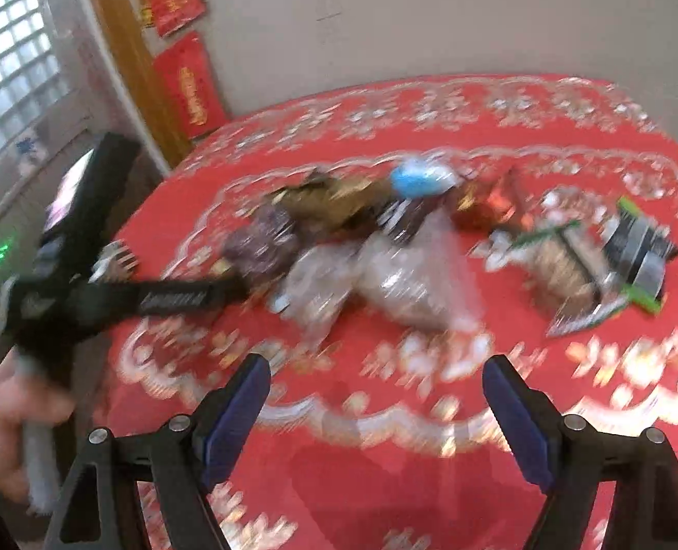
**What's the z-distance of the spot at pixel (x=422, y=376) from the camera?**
I'd say 16.1 cm.

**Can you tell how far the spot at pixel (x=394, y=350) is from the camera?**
That's 17.7 cm.

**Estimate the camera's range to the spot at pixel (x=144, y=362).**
I'd say 23.1 cm.

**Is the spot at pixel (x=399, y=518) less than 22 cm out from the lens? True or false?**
true

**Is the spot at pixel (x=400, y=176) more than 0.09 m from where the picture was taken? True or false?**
true

